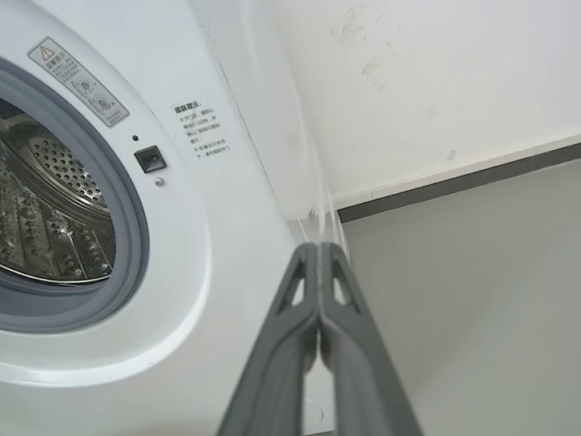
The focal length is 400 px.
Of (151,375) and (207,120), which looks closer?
(207,120)

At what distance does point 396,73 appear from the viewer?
88.2 centimetres

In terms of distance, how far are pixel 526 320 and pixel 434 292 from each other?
17.2 cm

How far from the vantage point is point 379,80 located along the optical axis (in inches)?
35.16

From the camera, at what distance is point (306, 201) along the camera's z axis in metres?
0.535

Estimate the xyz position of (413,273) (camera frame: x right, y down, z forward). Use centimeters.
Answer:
(26.3, 11.8, 82.6)

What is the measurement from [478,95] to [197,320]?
793mm

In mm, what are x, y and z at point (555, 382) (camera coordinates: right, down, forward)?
(379, 235, 529)

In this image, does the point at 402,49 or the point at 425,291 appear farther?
the point at 402,49

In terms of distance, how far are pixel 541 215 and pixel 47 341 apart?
0.923 m

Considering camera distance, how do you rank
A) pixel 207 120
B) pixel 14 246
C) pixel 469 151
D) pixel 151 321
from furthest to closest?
pixel 469 151, pixel 14 246, pixel 151 321, pixel 207 120

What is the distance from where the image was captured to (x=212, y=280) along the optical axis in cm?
42.2

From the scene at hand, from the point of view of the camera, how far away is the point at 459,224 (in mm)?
902

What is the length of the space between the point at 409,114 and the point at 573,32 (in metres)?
0.373

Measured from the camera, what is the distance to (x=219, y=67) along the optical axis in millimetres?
316

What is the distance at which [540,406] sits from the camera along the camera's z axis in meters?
0.510

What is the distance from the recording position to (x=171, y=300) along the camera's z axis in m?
0.471

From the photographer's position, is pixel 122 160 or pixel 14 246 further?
pixel 14 246

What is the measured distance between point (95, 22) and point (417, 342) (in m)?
0.639

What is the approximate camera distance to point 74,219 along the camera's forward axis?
0.817 meters

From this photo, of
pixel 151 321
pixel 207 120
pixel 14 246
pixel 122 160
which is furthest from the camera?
pixel 14 246

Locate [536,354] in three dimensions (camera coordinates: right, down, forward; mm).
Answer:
(377, 209, 574)

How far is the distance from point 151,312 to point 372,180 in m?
0.691
